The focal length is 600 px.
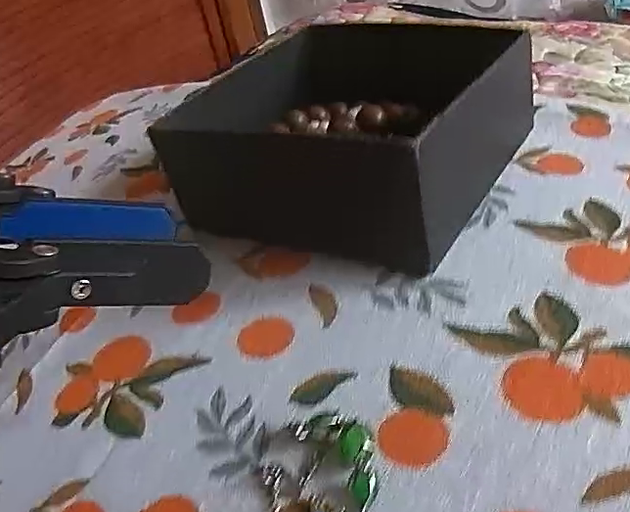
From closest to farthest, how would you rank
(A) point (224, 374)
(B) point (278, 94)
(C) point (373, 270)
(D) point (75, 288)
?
(D) point (75, 288) → (A) point (224, 374) → (C) point (373, 270) → (B) point (278, 94)

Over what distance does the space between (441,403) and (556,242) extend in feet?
0.291

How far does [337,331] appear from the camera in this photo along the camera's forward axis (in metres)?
0.211

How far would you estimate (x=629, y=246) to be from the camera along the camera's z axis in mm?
212

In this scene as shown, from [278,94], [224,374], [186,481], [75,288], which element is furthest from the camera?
[278,94]

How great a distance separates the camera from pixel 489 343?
190mm

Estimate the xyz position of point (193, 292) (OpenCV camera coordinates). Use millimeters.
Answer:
(-35, 10, 173)

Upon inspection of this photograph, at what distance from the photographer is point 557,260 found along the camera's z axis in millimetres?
214

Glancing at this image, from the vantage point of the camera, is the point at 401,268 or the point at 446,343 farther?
the point at 401,268

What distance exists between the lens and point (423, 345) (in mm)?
196

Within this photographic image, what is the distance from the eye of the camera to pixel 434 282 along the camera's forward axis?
21.9cm

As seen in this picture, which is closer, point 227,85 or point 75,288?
point 75,288

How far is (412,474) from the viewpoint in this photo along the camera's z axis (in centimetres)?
15.9

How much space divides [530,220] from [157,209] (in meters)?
0.144

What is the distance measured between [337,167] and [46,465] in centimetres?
14.8

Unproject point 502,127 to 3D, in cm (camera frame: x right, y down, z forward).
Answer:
(7.9, -5.9, 25.2)

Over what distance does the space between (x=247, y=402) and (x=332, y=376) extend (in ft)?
0.096

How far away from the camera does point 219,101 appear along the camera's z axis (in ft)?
0.937

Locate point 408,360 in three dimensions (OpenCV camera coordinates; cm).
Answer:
(3.0, 3.4, 19.2)

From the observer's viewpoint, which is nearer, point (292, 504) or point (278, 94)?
point (292, 504)

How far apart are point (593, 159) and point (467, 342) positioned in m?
0.132

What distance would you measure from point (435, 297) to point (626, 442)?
0.283 feet

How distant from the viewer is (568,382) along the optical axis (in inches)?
6.69
